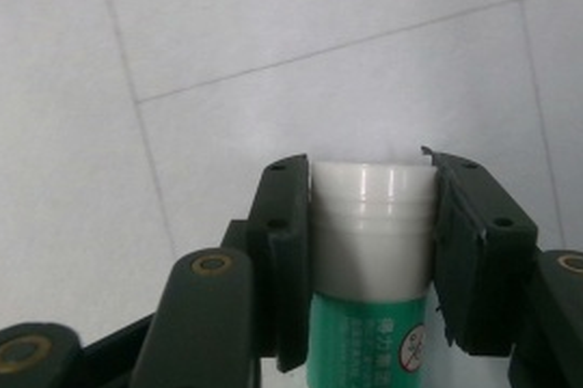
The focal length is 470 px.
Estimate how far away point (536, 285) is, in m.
0.078
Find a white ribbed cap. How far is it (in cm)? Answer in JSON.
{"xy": [372, 201], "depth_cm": 9.4}
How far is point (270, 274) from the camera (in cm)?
8.3
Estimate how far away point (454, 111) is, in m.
0.106
